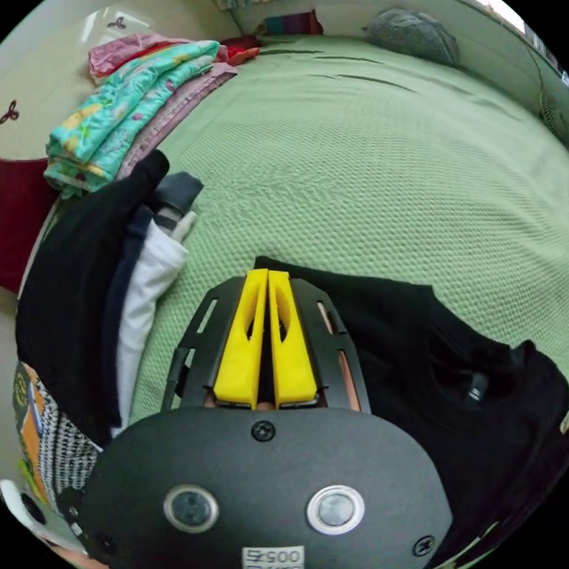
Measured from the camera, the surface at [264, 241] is 0.189 metres away.
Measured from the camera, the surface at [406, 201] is 0.177 metres away.
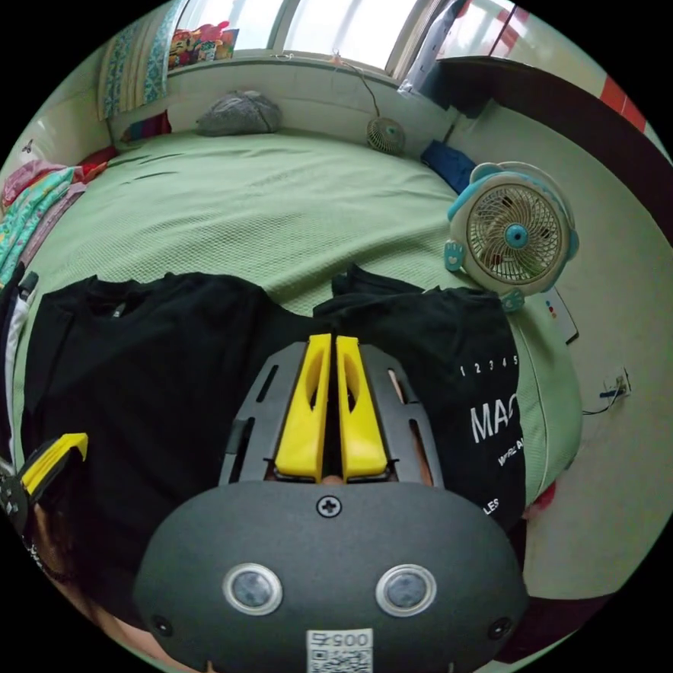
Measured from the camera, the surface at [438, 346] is 0.212 metres away.
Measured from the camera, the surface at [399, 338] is 0.201 metres away.
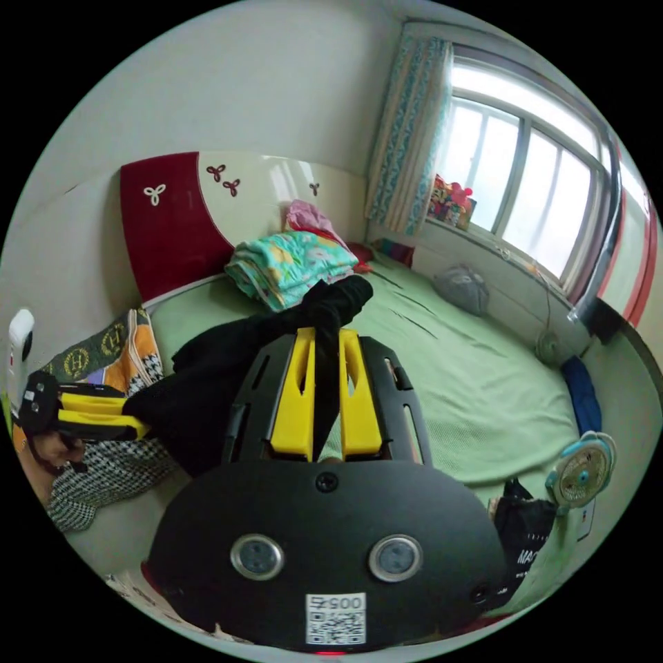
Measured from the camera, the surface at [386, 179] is 1.144 metres away.
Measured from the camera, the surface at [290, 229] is 0.867 metres away.
